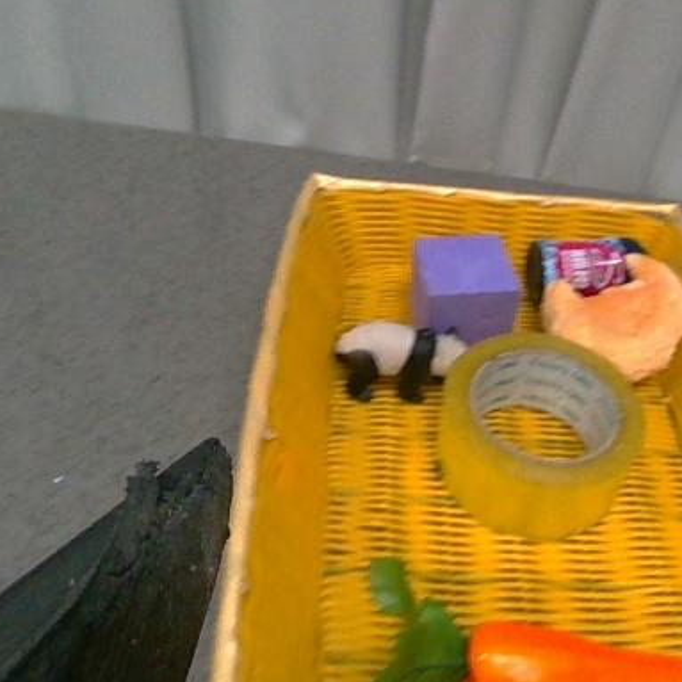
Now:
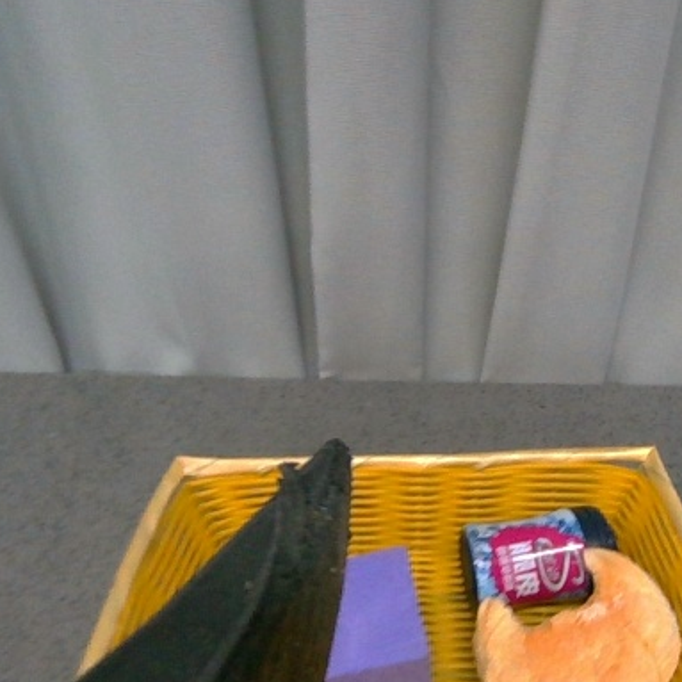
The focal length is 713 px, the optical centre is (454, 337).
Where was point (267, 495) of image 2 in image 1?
[381, 210]
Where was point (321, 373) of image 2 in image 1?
[411, 156]
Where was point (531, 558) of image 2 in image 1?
[585, 261]
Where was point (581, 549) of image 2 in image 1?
[621, 260]
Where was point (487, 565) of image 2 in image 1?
[552, 261]
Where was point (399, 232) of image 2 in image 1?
[496, 29]
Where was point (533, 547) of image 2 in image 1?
[587, 253]
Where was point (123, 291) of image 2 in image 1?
[259, 64]
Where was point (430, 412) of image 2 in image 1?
hidden
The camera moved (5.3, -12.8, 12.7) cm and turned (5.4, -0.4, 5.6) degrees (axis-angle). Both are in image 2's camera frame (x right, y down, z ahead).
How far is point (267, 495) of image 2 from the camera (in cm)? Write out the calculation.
In image 1: (381, 210)
Lens distortion: small
Corrected for the turn = (381, 210) rotated by (-5.4, 0.4, -5.6) degrees = (378, 286)
Disparity in y = 286 − 495 = -209 px
Pixels from centre = 286 − 337 = -51 px
Depth = (focal length × move down − pixels from centre × move ahead) / disparity = (713 × (-12.8) − (-51) × 12.7) / (-209) = (-9126.4 − (-647.7)) / (-209) = -8478.7 / (-209) = 40.6 cm
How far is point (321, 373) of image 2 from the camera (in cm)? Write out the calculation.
In image 1: (411, 156)
Lens distortion: small
Corrected for the turn = (411, 156) rotated by (-5.4, 0.4, -5.6) degrees = (403, 231)
Disparity in y = 231 − 373 = -142 px
Pixels from centre = 231 − 337 = -106 px
Depth = (focal length × move down − pixels from centre × move ahead) / disparity = (713 × (-12.8) − (-106) × 12.7) / (-142) = (-9126.4 − (-1346.2)) / (-142) = -7780.2 / (-142) = 54.8 cm
